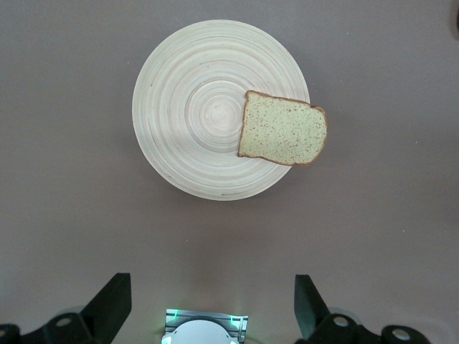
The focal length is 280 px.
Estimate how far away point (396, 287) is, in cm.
63.9
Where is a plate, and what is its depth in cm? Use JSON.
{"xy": [195, 79], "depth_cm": 47.4}
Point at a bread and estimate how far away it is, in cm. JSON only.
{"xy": [284, 130], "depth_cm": 46.5}
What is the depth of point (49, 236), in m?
0.587
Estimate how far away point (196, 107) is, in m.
0.495
